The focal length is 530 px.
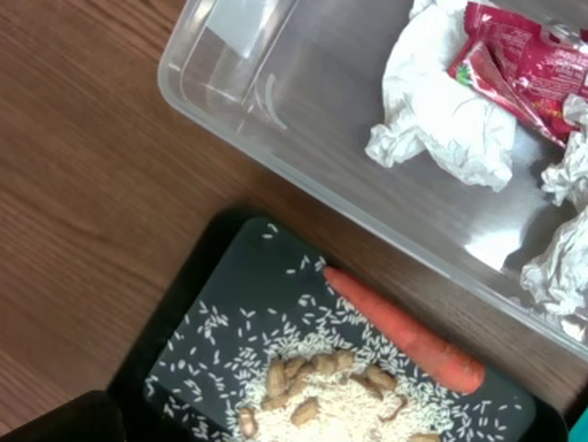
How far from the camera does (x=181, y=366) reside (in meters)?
0.396

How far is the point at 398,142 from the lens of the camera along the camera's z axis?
317 mm

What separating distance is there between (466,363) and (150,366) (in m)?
0.228

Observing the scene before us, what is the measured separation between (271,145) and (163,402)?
8.05 inches

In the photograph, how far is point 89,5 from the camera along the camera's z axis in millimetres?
402

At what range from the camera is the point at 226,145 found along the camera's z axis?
1.264 feet

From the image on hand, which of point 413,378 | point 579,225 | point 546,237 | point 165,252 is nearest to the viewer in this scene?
point 579,225

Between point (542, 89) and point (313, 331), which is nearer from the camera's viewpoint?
point (542, 89)

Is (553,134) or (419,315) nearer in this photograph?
(553,134)

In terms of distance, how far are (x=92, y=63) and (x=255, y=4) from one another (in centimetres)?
14.8

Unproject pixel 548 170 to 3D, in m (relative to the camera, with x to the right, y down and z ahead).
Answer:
(0.154, -0.031, 0.300)

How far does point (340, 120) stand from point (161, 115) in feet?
0.425

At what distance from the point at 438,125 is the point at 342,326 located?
154 mm

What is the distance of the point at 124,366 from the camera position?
1.323ft

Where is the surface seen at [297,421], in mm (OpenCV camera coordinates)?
(3, 143, 373)

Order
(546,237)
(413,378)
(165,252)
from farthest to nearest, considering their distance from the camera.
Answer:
(165,252) → (413,378) → (546,237)

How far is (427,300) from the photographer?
0.359 meters

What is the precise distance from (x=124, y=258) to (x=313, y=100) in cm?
17.9

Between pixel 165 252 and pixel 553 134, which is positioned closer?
pixel 553 134

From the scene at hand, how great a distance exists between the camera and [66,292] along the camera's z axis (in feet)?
1.359

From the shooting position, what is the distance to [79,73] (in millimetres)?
406

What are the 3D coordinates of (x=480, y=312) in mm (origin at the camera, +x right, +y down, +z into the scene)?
(131, 64, 352)

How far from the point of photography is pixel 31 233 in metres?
0.419
